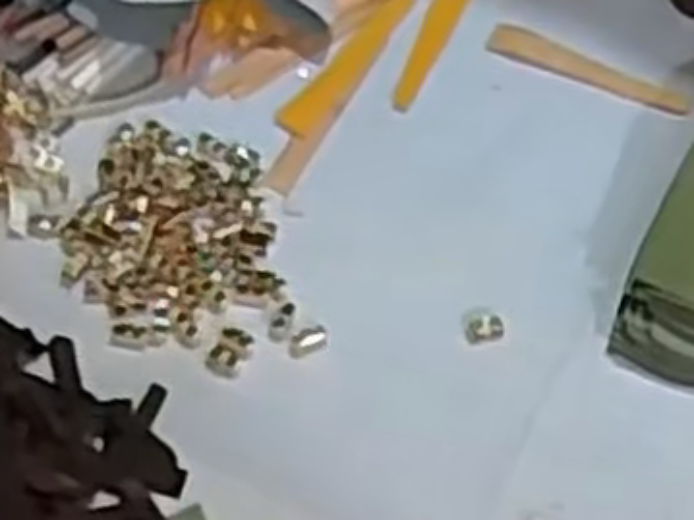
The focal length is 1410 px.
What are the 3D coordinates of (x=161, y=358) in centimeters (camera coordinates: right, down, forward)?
(-8.3, 4.4, 64.9)

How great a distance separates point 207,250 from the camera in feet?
2.226

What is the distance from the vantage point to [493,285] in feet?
2.217

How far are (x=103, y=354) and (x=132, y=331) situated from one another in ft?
0.057

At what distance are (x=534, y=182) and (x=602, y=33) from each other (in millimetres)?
116

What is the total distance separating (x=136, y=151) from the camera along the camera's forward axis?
709 mm

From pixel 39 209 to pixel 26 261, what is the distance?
0.029m

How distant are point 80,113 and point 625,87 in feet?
0.939

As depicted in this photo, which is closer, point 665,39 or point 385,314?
point 385,314

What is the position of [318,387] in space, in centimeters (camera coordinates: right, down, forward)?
(-1.3, 5.8, 64.7)

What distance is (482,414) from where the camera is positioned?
640mm

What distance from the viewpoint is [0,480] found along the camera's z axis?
0.592 m

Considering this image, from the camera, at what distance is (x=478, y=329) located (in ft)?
2.169

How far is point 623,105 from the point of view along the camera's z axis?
0.737 meters

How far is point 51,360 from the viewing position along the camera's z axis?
642mm

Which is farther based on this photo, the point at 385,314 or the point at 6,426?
the point at 385,314

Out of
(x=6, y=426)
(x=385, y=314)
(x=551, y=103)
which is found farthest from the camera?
(x=551, y=103)

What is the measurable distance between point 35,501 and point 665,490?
0.876 ft

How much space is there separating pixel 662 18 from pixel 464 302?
0.738 feet

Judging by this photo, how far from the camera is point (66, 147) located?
710 mm

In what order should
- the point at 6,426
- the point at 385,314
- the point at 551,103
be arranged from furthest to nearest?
1. the point at 551,103
2. the point at 385,314
3. the point at 6,426

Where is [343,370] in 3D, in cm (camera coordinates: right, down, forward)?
(-0.2, 5.0, 65.2)
